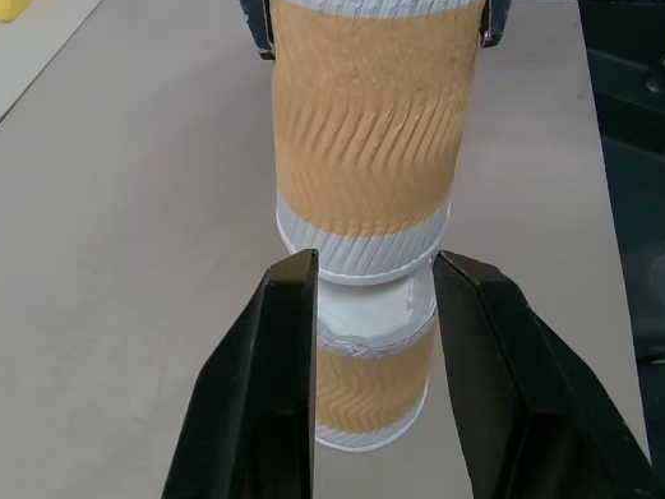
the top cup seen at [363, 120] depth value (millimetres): 110
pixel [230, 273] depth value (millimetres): 260
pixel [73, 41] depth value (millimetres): 371
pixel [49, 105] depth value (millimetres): 332
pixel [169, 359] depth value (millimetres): 235
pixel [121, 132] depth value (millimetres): 319
